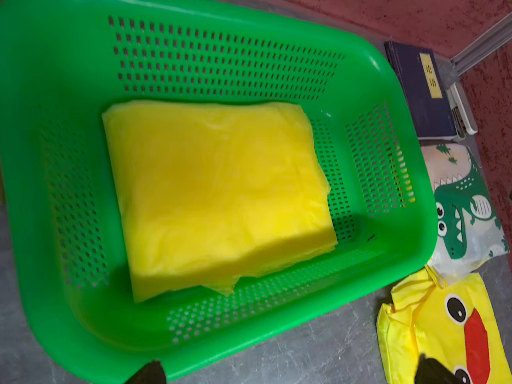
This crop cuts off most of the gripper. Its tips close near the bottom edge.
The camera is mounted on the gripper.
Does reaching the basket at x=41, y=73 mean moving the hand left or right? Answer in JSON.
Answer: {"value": "left"}
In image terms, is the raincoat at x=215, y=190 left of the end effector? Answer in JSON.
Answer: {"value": true}
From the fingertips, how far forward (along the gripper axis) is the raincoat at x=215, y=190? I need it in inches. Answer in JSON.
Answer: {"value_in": 7.6}
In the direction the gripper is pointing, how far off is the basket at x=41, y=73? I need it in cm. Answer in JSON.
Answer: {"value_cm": 13.6}
